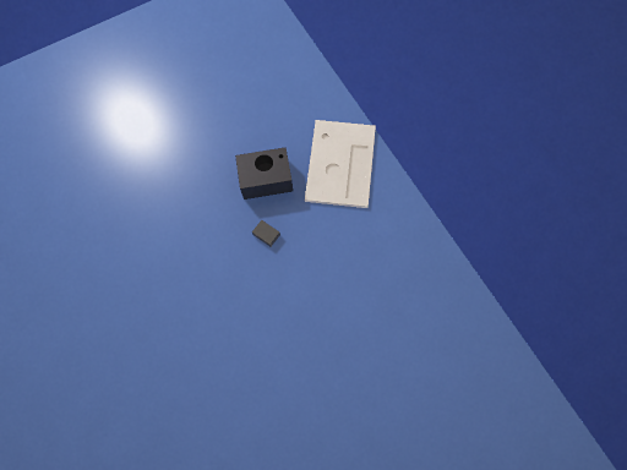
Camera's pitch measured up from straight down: 20°
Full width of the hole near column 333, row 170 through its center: 2.9 cm
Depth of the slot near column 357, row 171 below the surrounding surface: 0.6 cm
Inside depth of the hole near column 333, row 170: 0.5 cm
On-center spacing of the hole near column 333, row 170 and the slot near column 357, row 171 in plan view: 4.6 cm
